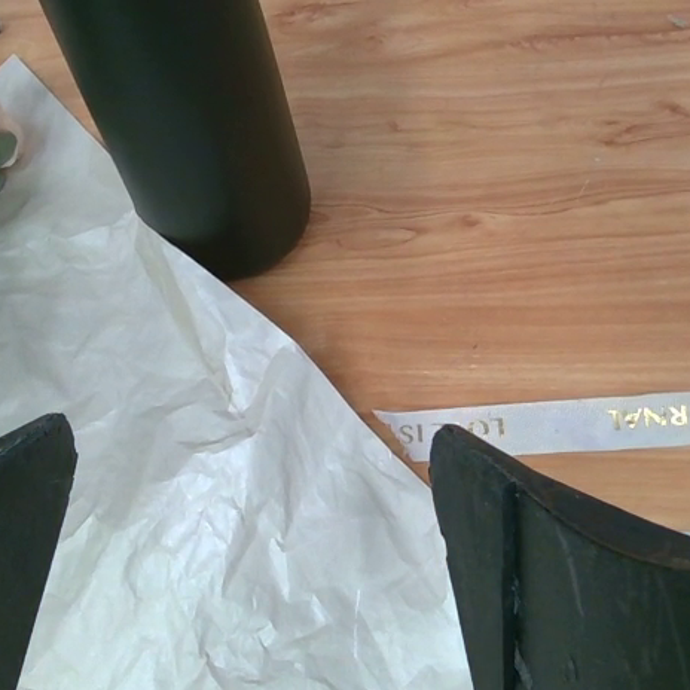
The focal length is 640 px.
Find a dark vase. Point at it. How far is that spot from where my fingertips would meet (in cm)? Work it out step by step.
Where the fingertips would meet: pixel (249, 430), depth ≈ 14.9 cm
Dark vase: pixel (173, 60), depth ≈ 24.6 cm
Forward = object depth - fingertip depth = 24.6 - 14.9 = 9.7 cm
Right of the fingertips ≈ -3.3 cm
Down from the fingertips ≈ -13.1 cm
Distance = √(forward² + right² + down²) = √(9.7² + (-3.3)² + (-13.1)²) = 16.6 cm
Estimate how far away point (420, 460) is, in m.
0.307
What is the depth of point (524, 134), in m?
0.377
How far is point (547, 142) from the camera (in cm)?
37.2
